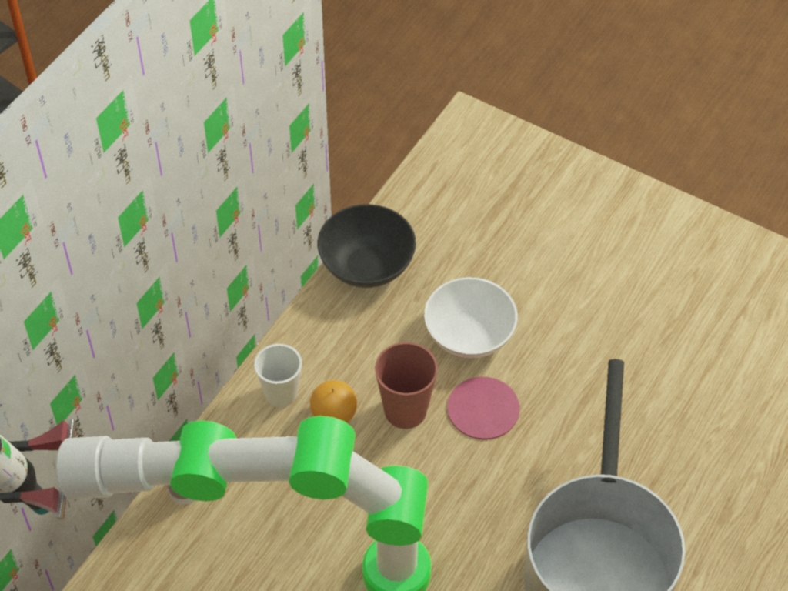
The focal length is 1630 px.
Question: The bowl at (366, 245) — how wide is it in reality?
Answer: It measures about 0.15 metres.

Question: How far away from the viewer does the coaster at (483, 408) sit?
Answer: About 2.33 metres.

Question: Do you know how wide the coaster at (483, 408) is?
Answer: Just about 0.10 metres.

